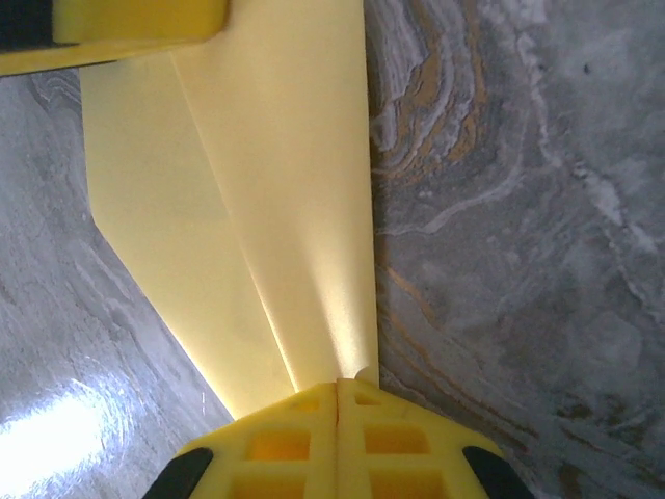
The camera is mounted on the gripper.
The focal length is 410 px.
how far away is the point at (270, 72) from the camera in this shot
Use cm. 9.1 centimetres
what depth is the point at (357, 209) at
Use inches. 3.4 inches
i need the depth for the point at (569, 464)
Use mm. 73 millimetres
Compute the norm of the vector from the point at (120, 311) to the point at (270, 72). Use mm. 96 millimetres
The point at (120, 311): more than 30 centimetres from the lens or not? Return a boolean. false
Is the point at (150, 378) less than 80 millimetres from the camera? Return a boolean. false
